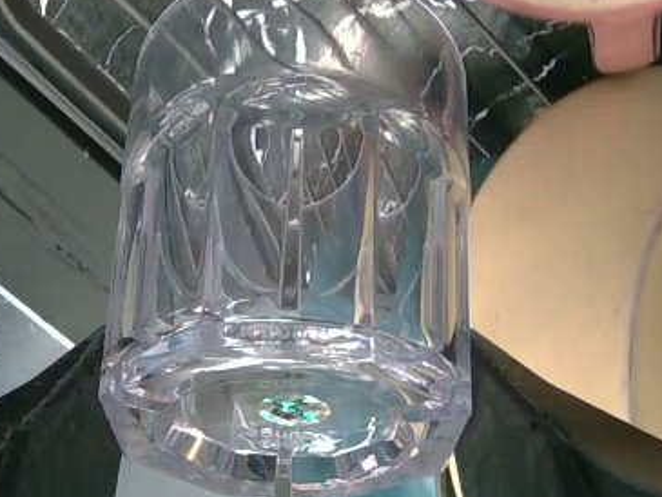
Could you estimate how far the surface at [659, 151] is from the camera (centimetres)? Approximately 19.2 centimeters.
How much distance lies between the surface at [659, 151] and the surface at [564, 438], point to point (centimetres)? Approximately 13.1 centimeters.
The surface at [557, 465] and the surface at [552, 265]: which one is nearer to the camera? The surface at [557, 465].
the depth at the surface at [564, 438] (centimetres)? Approximately 8.6 centimeters.
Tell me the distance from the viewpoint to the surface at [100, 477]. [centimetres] Approximately 11.2 centimeters.
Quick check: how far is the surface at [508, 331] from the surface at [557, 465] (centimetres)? Approximately 9.1 centimeters.
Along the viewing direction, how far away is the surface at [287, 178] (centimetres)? Approximately 12.3 centimeters.
